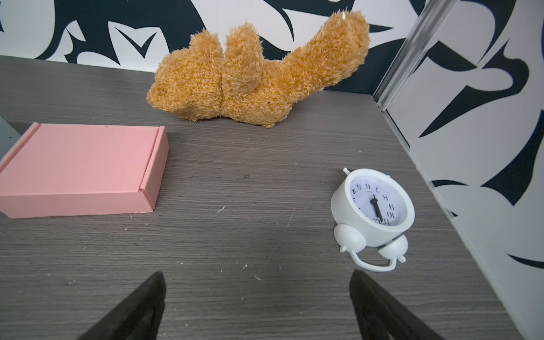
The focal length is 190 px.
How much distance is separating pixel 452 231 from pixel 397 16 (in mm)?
406

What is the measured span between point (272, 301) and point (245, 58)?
0.251 meters

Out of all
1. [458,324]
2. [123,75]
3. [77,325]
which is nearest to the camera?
[77,325]

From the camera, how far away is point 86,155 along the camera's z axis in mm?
227

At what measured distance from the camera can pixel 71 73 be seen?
39.5 centimetres

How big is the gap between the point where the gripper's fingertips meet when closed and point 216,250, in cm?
13.8

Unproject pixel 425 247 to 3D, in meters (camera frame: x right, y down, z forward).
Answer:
(0.217, 0.093, 0.248)

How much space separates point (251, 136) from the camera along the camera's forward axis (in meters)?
0.337

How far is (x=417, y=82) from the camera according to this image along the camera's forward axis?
0.425 metres

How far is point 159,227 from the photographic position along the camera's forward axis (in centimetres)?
22.8

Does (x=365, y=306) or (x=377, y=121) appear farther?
(x=377, y=121)

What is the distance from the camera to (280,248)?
0.748ft

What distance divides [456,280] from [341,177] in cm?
17.3

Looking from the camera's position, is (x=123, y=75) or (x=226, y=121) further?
(x=123, y=75)

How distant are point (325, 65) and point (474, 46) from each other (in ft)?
0.965

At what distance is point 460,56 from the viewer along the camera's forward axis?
34.2 cm

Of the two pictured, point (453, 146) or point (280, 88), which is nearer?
point (280, 88)

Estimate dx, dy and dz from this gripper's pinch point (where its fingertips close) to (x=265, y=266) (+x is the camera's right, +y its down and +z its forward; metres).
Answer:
(0.008, 0.050, 0.120)

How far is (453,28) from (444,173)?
10.00 inches

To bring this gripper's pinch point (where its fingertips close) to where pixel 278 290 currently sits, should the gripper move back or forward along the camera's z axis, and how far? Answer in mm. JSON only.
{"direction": "forward", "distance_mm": 107}

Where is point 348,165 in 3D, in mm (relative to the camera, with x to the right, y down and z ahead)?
(149, -9, 321)

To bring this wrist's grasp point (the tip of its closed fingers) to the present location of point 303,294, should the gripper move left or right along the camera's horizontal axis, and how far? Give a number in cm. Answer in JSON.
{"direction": "right", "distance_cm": 4.7}

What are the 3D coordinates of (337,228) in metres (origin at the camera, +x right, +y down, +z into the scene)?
(0.099, 0.068, 0.242)

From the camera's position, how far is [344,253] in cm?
23.2

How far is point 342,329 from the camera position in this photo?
7.38 inches

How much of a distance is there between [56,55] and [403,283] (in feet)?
2.534

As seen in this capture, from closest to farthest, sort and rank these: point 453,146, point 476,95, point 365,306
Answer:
point 365,306, point 476,95, point 453,146
